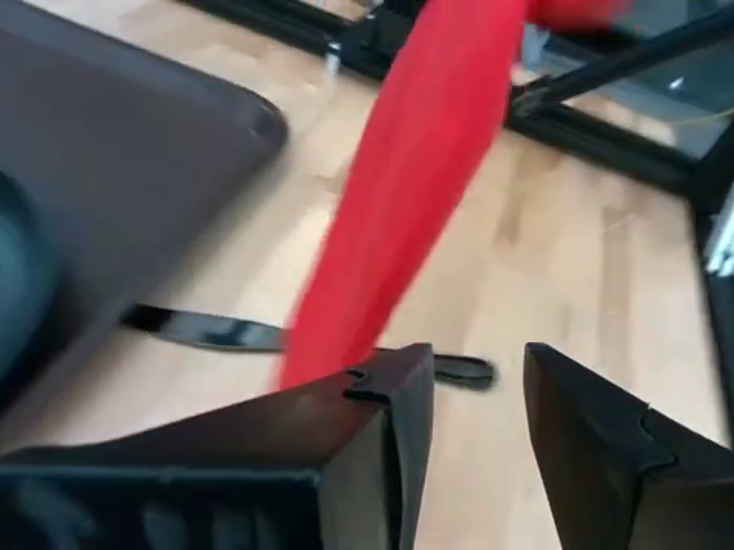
depth of the spot at pixel (716, 281) = 41 cm
distant one of the spot at pixel (708, 423), the spot at pixel (545, 142) = The spot at pixel (545, 142)
depth order the spot at pixel (399, 321) vs the spot at pixel (364, 84) - farther = The spot at pixel (364, 84)
the spot at pixel (404, 197) observed depth = 12 cm
viewer distance to the spot at pixel (508, 509) = 25 cm
